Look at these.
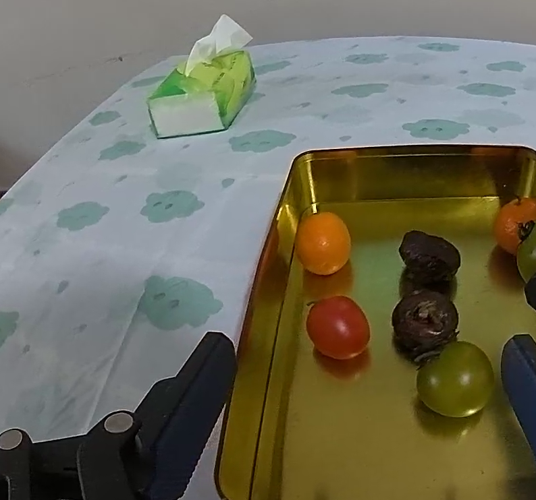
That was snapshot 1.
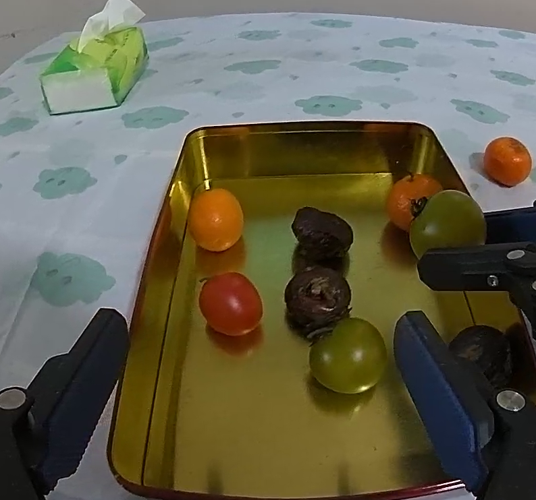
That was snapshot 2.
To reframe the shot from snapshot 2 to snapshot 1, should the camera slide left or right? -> Left.
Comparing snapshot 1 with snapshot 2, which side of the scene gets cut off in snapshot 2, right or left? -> Left.
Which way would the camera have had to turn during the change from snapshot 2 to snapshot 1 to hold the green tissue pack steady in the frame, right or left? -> Right.
